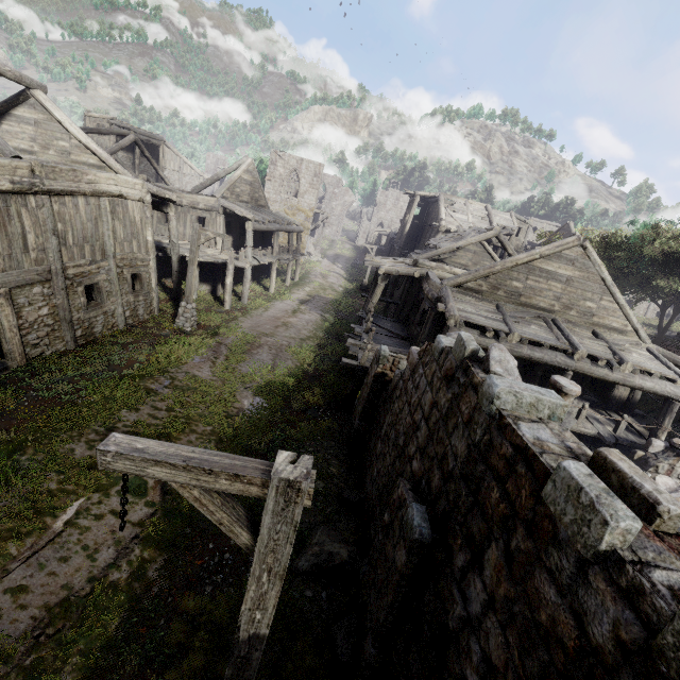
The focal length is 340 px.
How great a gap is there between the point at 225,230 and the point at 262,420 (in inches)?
653

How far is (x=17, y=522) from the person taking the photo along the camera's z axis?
605 cm

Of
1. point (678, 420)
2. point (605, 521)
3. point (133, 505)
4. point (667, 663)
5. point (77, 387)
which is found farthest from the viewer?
point (678, 420)

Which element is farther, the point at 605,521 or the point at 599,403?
the point at 599,403

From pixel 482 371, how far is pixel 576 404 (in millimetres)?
12215

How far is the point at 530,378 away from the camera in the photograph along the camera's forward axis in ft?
46.0

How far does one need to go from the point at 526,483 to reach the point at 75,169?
14599 mm

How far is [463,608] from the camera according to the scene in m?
3.35

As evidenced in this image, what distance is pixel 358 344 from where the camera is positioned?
46.9 ft

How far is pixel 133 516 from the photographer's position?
6.71 meters

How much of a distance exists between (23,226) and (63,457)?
22.5ft

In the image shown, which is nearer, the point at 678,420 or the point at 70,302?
the point at 70,302

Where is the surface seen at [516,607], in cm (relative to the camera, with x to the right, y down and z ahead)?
(138, 209, 266)

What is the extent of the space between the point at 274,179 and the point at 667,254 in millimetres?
35364

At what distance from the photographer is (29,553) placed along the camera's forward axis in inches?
225

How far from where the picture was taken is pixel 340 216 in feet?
207

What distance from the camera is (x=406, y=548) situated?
421 cm

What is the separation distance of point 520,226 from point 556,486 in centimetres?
3683

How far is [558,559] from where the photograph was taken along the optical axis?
7.71 feet

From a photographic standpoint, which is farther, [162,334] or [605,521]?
[162,334]

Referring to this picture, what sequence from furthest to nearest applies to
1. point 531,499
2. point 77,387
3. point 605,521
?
point 77,387, point 531,499, point 605,521

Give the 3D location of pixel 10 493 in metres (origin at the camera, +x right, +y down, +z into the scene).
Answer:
(-6.34, 2.95, 6.54)

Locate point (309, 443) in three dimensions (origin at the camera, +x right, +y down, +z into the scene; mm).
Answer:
(-933, 3192, 10477)
